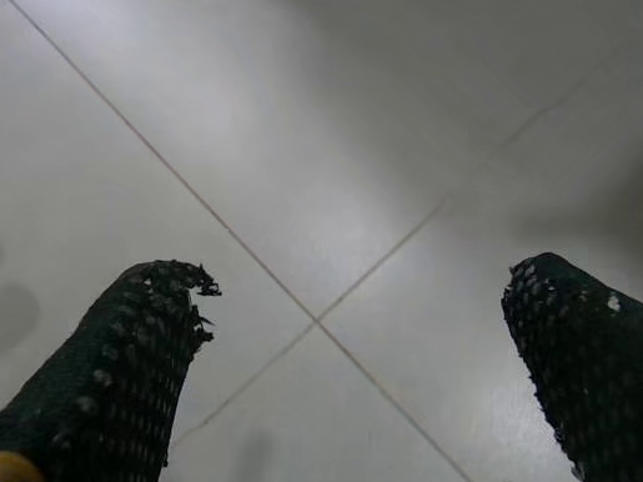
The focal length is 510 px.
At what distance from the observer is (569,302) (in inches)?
3.21

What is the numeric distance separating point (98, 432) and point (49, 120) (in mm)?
585

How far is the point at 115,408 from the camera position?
0.066 metres

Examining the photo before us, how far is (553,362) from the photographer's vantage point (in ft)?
0.278

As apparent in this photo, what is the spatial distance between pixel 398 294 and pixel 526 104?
0.228 m

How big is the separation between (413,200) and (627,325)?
405mm

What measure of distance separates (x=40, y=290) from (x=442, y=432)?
0.375 meters

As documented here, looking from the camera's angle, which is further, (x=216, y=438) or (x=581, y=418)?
(x=216, y=438)

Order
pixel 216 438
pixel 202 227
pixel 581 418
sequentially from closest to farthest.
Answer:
pixel 581 418, pixel 216 438, pixel 202 227

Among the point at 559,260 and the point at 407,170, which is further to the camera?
the point at 407,170

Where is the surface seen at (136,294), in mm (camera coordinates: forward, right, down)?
(79, -29, 8)

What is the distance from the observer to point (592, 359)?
0.075 meters

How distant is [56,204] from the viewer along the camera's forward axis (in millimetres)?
507

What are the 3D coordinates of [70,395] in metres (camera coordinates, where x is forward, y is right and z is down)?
(0.061, -0.030, 0.019)

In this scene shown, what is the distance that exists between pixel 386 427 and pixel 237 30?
448 millimetres

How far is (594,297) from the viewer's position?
7.9cm

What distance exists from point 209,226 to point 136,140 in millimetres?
136

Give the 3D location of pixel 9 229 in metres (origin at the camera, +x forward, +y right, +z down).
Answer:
(0.498, -0.308, -0.012)

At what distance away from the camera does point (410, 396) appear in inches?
15.94

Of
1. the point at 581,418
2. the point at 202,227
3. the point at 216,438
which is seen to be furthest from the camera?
the point at 202,227

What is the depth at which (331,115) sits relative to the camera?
51.8 centimetres

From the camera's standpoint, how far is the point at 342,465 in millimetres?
388

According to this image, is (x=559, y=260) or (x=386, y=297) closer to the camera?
(x=559, y=260)
